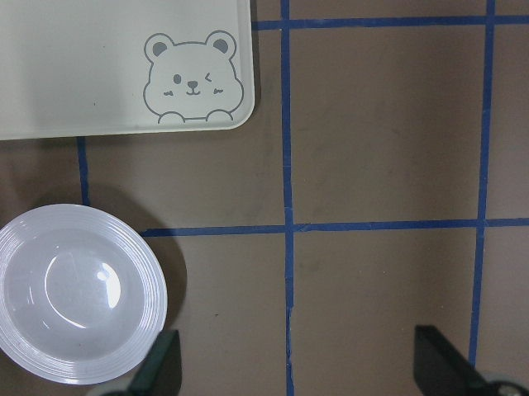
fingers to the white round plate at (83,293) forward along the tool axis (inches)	12.1
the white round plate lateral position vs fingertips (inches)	left 9.4
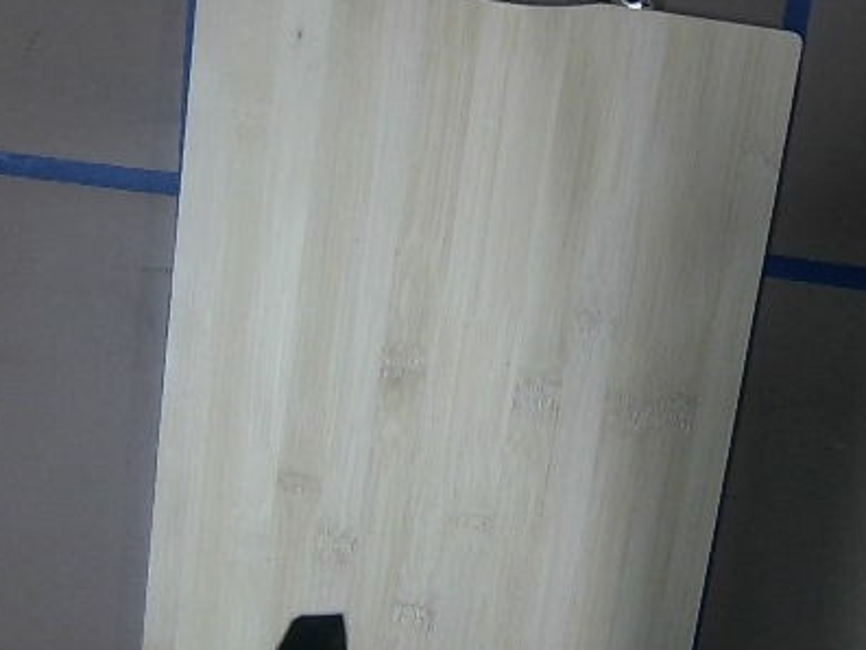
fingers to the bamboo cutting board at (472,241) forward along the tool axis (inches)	10.1
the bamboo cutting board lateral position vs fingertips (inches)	left 2.0
